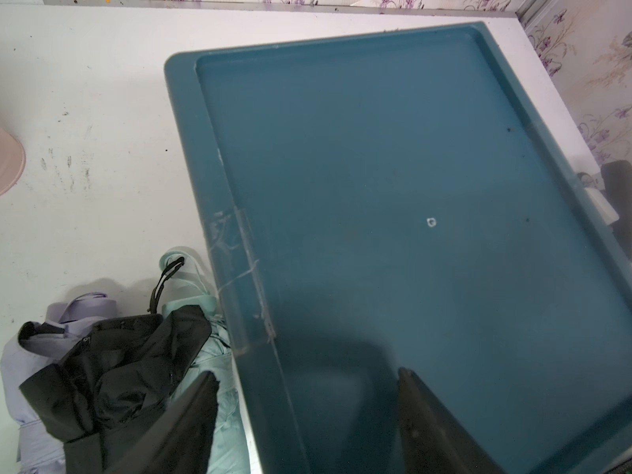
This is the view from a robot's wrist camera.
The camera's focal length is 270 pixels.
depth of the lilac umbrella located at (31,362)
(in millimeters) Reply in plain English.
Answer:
The lilac umbrella located at (31,362) has a depth from the camera of 195 millimeters.
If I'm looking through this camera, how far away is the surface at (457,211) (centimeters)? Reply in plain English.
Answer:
The surface at (457,211) sits 13.2 centimeters from the camera.
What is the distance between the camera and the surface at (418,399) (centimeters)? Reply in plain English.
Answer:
The distance from the camera to the surface at (418,399) is 8.1 centimeters.
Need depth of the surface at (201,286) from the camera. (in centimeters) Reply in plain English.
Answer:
The surface at (201,286) appears at a camera distance of 30.2 centimeters.
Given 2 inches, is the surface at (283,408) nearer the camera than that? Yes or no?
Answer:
no
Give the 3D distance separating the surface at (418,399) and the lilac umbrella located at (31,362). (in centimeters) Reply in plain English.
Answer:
As the crow flies, the surface at (418,399) to the lilac umbrella located at (31,362) is 27.2 centimeters.
